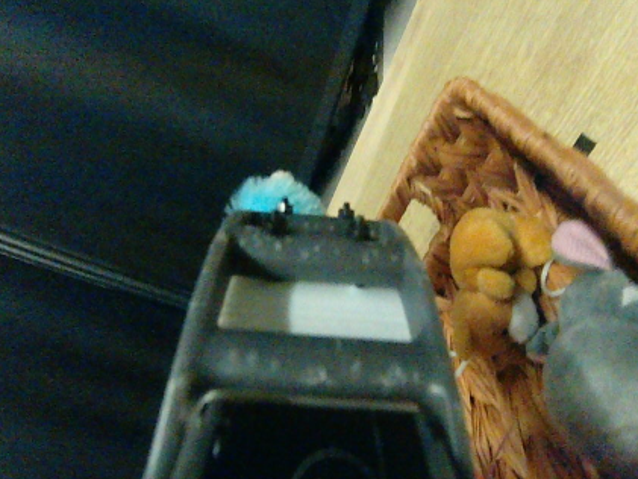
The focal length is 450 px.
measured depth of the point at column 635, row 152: 0.20 m
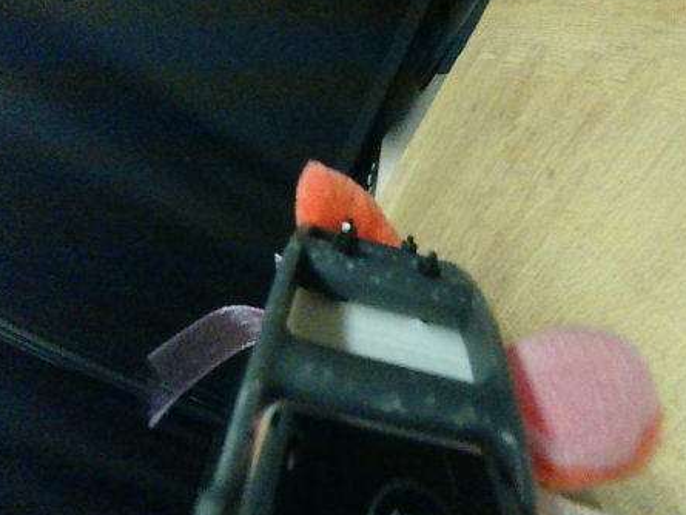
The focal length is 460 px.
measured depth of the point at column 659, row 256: 0.20 m
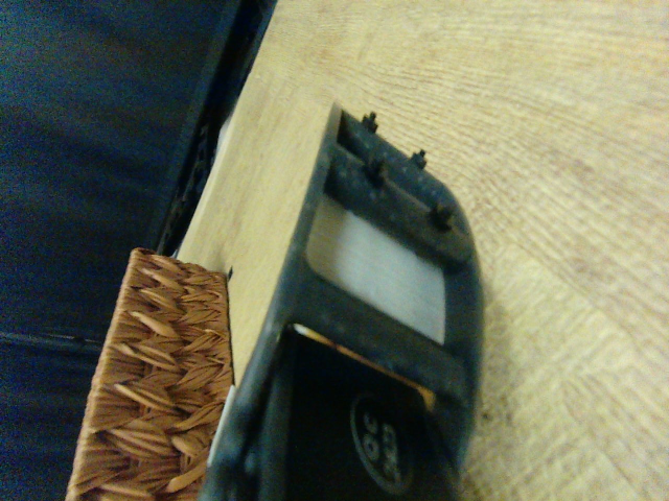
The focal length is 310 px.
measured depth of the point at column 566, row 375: 0.07 m
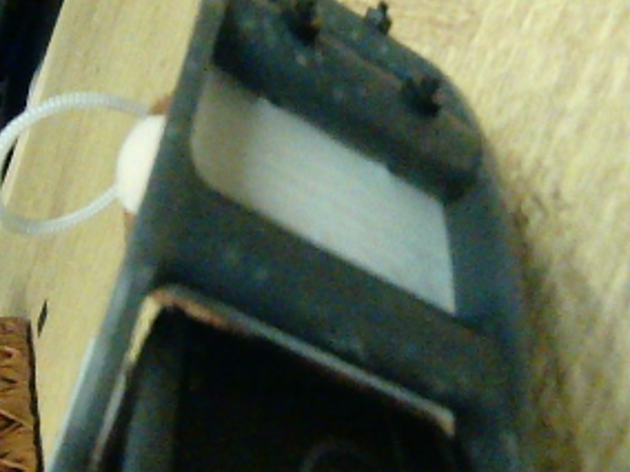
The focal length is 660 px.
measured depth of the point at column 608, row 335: 0.07 m
